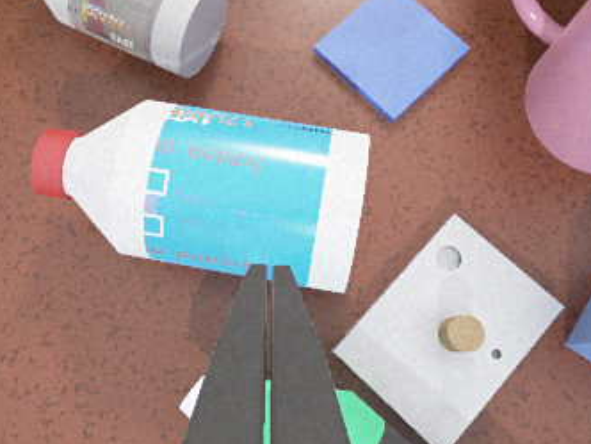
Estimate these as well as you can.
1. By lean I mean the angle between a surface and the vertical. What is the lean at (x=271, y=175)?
About 88°.
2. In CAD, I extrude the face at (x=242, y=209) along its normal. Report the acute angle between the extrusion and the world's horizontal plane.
About 67°.
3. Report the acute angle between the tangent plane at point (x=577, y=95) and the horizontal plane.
About 90°.
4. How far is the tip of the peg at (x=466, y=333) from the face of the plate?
About 0.019 meters.
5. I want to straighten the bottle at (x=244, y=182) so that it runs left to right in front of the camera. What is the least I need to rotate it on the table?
About 10°.
